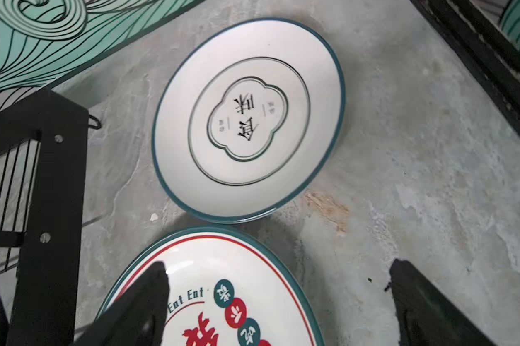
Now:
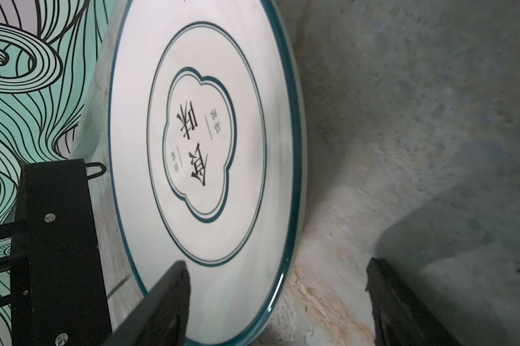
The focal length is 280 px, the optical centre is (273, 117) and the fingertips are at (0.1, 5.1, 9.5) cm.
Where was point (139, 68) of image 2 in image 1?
[208, 65]
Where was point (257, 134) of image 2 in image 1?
[301, 120]
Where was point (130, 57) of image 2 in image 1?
[206, 56]
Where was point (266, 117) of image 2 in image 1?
[312, 113]
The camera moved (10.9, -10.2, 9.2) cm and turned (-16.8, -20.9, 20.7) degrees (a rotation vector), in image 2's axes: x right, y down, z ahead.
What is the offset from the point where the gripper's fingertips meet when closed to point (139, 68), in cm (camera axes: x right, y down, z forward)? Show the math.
Match in image 1: (208, 65)
Lens distortion: small
Corrected for the turn = (208, 65) rotated by (16.8, 20.9, -20.7) degrees = (278, -13)
Disparity in x = 278 − 139 = 139 px
Pixels from centre = 278 − 273 = 5 px
Depth = (focal length × move right − pixels from centre × move ahead) ÷ disparity = (280 × 10.9 − 5 × 9.2) ÷ 139 = (3052 − 46) ÷ 139 = 3006 ÷ 139 = 21.6 cm
Right of the camera ≈ -10.4 cm
Down from the camera ≈ -3.6 cm
Offset = (right, down, depth) − fingertips = (-10.4, -3.6, 21.6) − (0.1, 5.1, 9.5) = (-10.5, -8.7, 12.1) cm
Between the fingers? no
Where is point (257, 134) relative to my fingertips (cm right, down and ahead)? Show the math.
Match in image 1: (301, 120)
Lens distortion: small
Corrected for the turn = (301, 120) rotated by (16.8, 20.9, -20.7) degrees = (399, -1)
Disparity in x = 399 − 257 = 142 px
Pixels from centre = 399 − 273 = 126 px
Depth = (focal length × move right − pixels from centre × move ahead) ÷ disparity = (280 × 10.9 − 126 × 9.2) ÷ 142 = (3052 − 1159.2) ÷ 142 = 1892.8 ÷ 142 = 13.3 cm
Right of the camera = (x − centre x) × depth ÷ focal length = (257 − 273) × 13.3 ÷ 280 = -0.8 cm
Down from the camera = (y − centre y) × depth ÷ focal length = (134 − 117) × 13.3 ÷ 280 = 0.8 cm
Offset = (right, down, depth) − fingertips = (-0.8, 0.8, 13.3) − (0.1, 5.1, 9.5) = (-0.9, -4.3, 3.8) cm
Between the fingers? no
